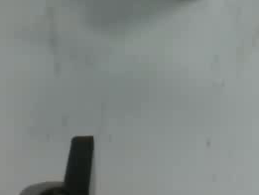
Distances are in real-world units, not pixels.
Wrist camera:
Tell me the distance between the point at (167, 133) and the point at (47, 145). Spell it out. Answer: eight centimetres
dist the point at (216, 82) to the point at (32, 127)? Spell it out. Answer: thirteen centimetres
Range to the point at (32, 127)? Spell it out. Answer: forty-three centimetres
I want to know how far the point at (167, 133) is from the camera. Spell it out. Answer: forty-two centimetres
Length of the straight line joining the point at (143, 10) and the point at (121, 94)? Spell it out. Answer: seven centimetres
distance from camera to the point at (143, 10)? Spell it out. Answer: forty-five centimetres
